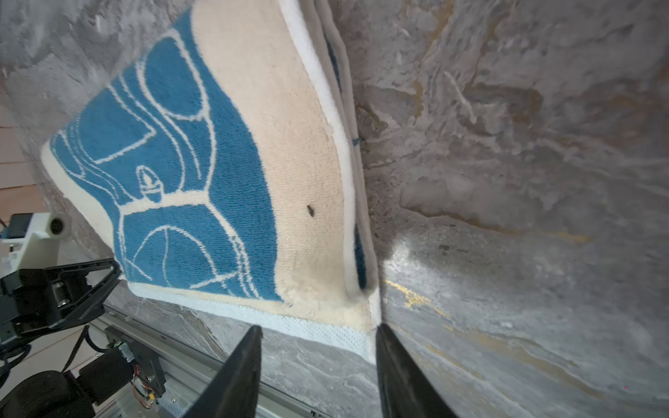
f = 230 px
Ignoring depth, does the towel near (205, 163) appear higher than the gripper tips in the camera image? Yes.
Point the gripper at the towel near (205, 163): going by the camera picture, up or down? The gripper should go up.
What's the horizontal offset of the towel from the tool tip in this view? Probably 6.4 cm left.
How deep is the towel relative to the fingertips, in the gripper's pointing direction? About 7.0 cm, forward only.
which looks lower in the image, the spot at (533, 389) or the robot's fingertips In the image, the spot at (533, 389) appears lower than the robot's fingertips.
